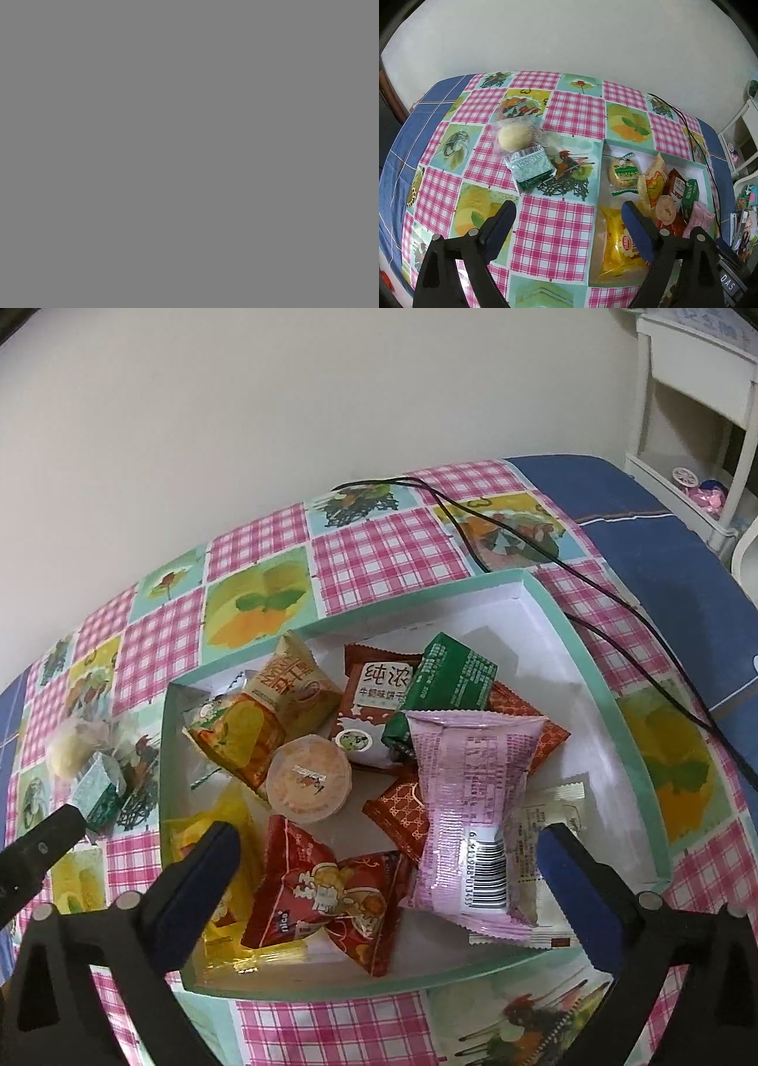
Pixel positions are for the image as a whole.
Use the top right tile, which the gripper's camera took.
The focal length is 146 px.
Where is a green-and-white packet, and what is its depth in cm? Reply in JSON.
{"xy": [531, 168], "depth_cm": 20.4}
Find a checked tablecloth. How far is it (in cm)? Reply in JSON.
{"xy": [554, 234], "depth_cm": 19.0}
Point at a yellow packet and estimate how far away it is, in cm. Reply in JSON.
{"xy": [618, 244], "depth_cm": 15.1}
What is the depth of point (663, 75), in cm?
30.8
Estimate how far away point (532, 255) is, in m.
0.171
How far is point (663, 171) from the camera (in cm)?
19.0
